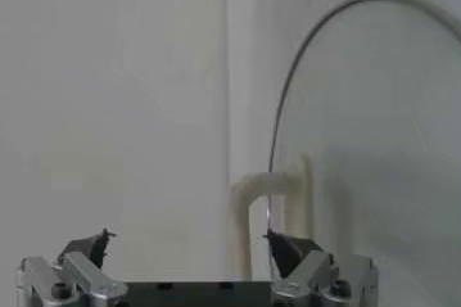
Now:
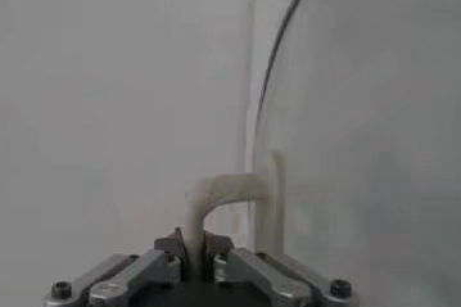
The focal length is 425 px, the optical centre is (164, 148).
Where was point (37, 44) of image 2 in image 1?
[20, 89]
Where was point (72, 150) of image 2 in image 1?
[58, 183]
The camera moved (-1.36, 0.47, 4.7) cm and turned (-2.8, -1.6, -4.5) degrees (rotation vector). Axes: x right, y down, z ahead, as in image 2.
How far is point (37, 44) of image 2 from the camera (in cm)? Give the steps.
Same point in image 1: (20, 89)
Lens distortion: small
Without the rotation = (20, 89) rotated by (2.8, 1.6, 4.5) degrees = (38, 58)
Shift in y = 58 - 44 = 14 px
Pixels from centre = 58 - 148 = -90 px
Depth = (focal length * move down - pixels from centre * move ahead) / shift = (425 * 0.47 - (-90) * 4.7) / 14 = (199.75 - (-423)) / 14 = 622.75 / 14 = 44.5 cm
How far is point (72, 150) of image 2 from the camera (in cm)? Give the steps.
Same point in image 1: (58, 183)
Lens distortion: small
Without the rotation = (58, 183) rotated by (2.8, 1.6, 4.5) degrees = (69, 154)
Shift in y = 154 - 150 = 4 px, too small to triangulate
Depth by eye ≈ 45.9 cm
